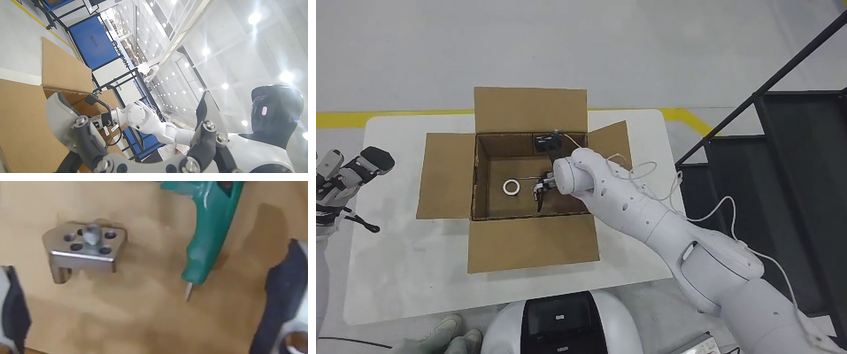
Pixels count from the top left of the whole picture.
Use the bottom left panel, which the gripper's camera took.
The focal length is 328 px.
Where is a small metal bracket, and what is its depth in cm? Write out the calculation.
Location: (85, 252)
Edge pixels: (48, 256), (126, 239)
Span in the image = √((126 - 48)² + (256 - 239)²) = 80 px
Actual span ≈ 4.1 cm
Depth = focal length · actual span / span in the image = 328 · 4.1 / 80 = 16.8 cm
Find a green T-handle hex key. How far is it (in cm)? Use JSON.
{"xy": [216, 202], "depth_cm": 14.9}
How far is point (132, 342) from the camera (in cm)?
21.8
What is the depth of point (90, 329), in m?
0.22
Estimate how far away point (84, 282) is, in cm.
20.3
